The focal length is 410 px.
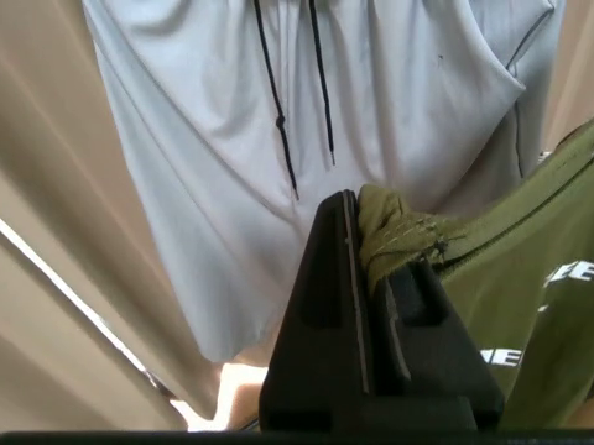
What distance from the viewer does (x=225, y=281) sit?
68.6 centimetres

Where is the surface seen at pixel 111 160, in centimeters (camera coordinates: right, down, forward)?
(-24.0, -8.2, 53.7)

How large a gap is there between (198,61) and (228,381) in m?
0.807

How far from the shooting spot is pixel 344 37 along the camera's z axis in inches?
13.77

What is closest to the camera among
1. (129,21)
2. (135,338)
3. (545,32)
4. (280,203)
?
(545,32)

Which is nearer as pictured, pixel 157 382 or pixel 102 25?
pixel 102 25

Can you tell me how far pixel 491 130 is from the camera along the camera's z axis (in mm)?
356

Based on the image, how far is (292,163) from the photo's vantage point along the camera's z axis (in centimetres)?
47.0

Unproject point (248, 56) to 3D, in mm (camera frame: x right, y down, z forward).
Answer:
(-46, -159, 386)

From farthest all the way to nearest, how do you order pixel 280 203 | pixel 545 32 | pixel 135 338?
pixel 135 338 → pixel 280 203 → pixel 545 32

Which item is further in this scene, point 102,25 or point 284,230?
point 284,230

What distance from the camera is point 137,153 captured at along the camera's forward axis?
507 millimetres

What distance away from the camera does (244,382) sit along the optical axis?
1005mm

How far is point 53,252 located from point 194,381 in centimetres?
46.1

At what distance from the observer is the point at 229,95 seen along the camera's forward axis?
423 mm

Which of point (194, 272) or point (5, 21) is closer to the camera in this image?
point (5, 21)

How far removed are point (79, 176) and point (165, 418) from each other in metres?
0.582

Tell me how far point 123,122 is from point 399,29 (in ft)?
1.057

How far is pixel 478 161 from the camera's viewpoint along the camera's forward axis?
1.318 ft

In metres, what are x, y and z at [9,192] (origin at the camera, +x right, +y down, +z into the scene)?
(-0.311, -0.033, 0.452)

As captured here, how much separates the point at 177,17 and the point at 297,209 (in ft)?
0.829

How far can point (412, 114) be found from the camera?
14.70 inches
